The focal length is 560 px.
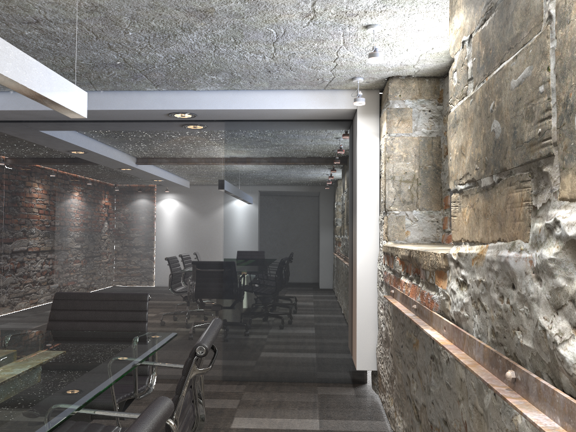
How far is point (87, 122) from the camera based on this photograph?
4.44 m

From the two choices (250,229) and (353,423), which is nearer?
(353,423)

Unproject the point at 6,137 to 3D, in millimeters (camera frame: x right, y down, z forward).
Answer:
(-2255, -629, 4467)

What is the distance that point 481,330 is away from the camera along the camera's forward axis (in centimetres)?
157

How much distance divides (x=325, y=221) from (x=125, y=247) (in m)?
1.58

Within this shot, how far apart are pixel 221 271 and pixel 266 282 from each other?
1.17 ft

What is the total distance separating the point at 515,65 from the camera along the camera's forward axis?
133 centimetres

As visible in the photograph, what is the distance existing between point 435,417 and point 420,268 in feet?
1.99

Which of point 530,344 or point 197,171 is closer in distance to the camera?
point 530,344

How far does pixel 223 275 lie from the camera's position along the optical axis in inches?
171

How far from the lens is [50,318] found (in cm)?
271

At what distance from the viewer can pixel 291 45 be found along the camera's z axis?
305cm

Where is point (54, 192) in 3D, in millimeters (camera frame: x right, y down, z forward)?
(-1853, -186, 4434)

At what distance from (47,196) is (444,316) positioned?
349cm

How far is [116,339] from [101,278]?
2318 mm

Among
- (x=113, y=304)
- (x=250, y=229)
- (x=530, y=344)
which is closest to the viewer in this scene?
(x=530, y=344)

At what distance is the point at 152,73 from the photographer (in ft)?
11.7

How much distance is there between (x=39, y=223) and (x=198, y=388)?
3.03 metres

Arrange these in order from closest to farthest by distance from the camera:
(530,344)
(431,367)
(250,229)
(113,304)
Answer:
(530,344) → (431,367) → (113,304) → (250,229)

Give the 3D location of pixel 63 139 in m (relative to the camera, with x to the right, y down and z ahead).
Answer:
(-1.78, -0.61, 4.45)

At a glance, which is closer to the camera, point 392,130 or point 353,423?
point 353,423

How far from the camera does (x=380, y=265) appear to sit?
149 inches

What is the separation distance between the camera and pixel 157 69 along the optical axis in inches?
137
